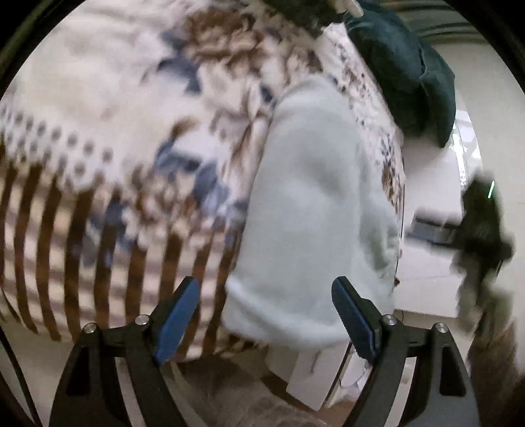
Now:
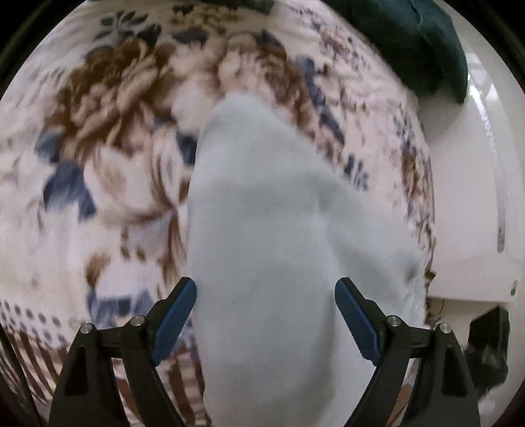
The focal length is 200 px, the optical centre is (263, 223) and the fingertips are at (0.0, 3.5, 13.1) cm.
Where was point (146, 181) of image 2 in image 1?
[240, 96]
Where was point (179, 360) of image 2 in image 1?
[214, 241]
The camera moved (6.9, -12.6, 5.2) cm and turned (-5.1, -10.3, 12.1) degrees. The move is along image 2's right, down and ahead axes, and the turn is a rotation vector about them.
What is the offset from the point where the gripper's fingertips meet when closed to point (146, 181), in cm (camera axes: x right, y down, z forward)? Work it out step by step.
Match in image 1: (240, 96)
Lens distortion: too large to triangulate
Estimated depth ≈ 14.0 cm
Right of the camera ≈ -9.4 cm
Down from the camera ≈ -3.4 cm
Offset = (right, down, depth) - fingertips = (-9.4, -3.4, 14.0) - (0.0, 3.5, 13.1) = (-9.4, -6.9, 0.9) cm
Between the fingers? no
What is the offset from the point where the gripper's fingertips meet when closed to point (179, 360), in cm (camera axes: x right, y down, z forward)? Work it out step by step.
Match in image 1: (214, 241)
Lens distortion: too large to triangulate
Estimated depth ≈ 14.6 cm
Right of the camera ≈ -8.0 cm
Down from the camera ≈ 13.1 cm
Offset = (right, down, depth) - fingertips = (-8.0, 13.1, 14.6) - (0.0, 3.5, 13.1) = (-8.0, 9.6, 1.5) cm
Between the fingers? no
